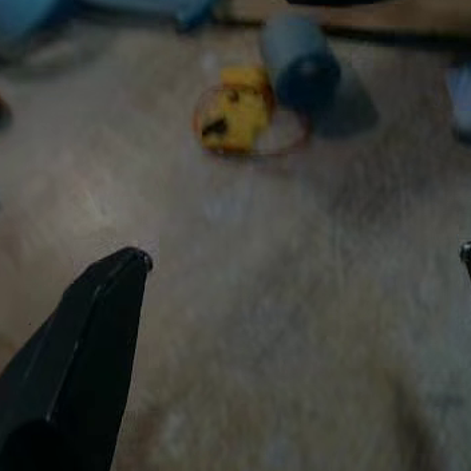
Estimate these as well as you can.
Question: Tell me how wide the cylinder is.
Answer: 27 mm.

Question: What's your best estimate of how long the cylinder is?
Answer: 46 mm.

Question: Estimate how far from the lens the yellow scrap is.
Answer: 241 mm.

